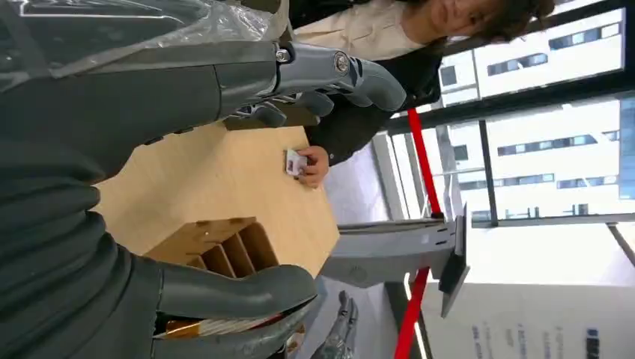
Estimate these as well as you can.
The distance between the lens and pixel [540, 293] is 59.6 inches.
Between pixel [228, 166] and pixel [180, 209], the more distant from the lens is pixel [228, 166].
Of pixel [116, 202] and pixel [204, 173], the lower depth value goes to pixel [116, 202].
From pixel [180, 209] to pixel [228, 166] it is 4.2 inches.
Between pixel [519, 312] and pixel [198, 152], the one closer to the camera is pixel [198, 152].
